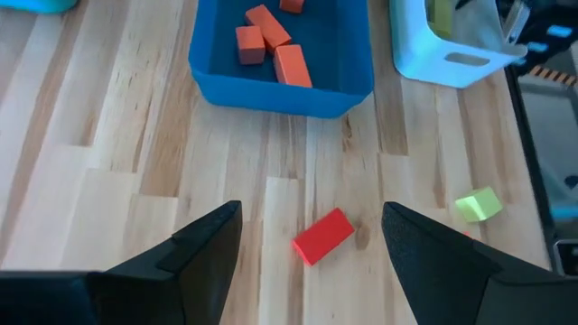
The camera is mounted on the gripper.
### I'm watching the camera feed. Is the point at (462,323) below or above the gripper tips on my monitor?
Below

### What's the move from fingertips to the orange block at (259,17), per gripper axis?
Left by 5.0 centimetres / up by 10.4 centimetres / forward by 30.5 centimetres

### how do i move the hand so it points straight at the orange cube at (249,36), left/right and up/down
Left by 5.8 centimetres / up by 8.0 centimetres

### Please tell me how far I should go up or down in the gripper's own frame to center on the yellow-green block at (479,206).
Down by 10.2 centimetres

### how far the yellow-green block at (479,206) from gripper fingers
Approx. 30.4 centimetres

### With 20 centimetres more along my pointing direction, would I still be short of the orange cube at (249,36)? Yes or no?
Yes

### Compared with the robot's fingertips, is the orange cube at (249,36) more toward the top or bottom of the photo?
Top

